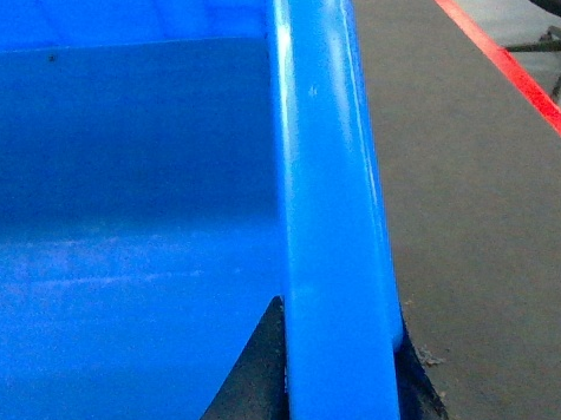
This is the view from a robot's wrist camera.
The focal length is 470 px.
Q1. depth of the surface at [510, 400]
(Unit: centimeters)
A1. About 32.8 cm.

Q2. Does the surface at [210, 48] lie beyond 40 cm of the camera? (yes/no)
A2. No

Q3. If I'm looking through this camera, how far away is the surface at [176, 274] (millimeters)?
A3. It's 238 mm away.

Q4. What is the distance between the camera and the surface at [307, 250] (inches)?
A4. Somewhere near 2.8 in.

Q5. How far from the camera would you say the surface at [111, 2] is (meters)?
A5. I'd estimate 0.256 m.

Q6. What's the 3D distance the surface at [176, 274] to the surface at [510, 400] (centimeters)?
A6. Best guess: 25.3 cm.

